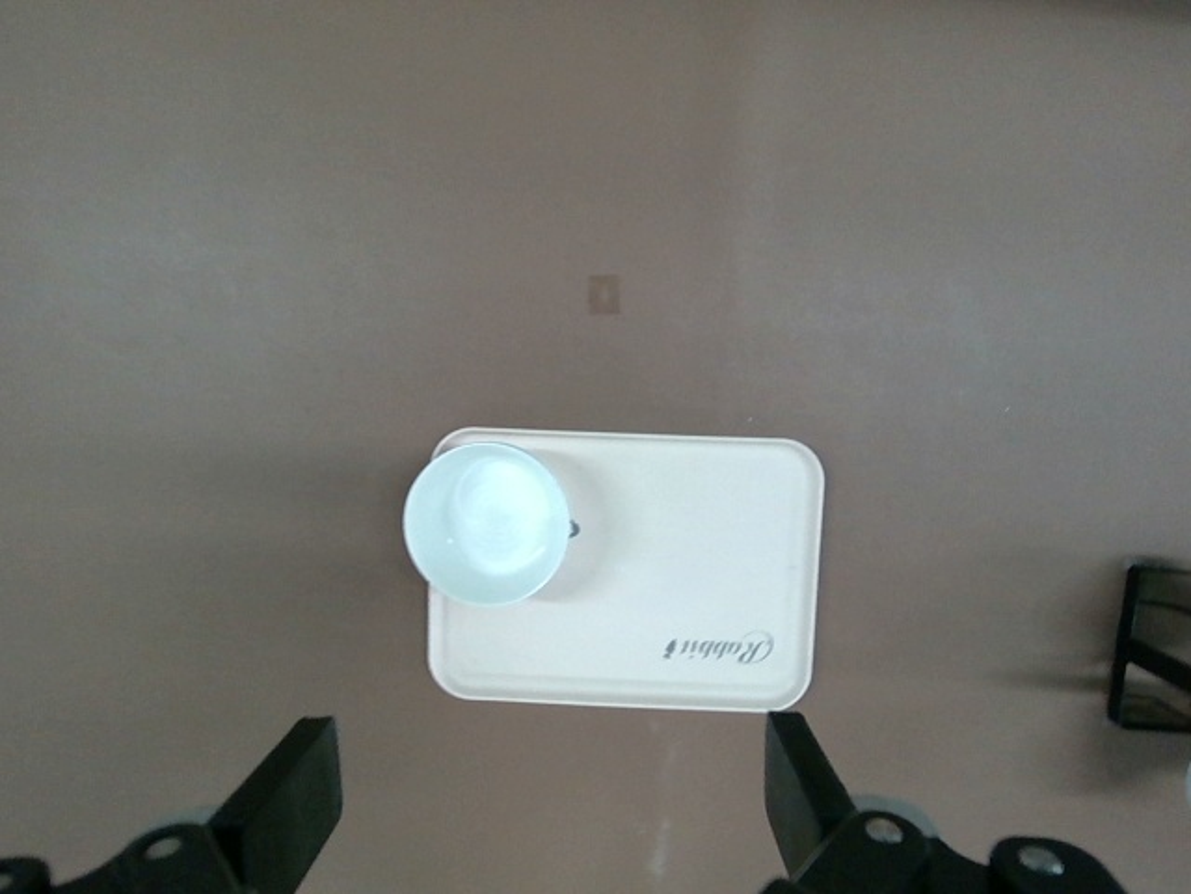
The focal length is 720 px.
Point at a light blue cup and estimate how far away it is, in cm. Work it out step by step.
Position in the image: (486, 522)
Opposite edges: (404, 524), (570, 524)
Apparent size = 570 − 404 = 166 px
Real size ≈ 12.0 cm
Distance from the camera = focal length × real size / apparent size = 720 × 12.0 / 166 = 52.0 cm
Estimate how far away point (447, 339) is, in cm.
56.1
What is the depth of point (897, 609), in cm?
57.2
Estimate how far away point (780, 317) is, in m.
0.553
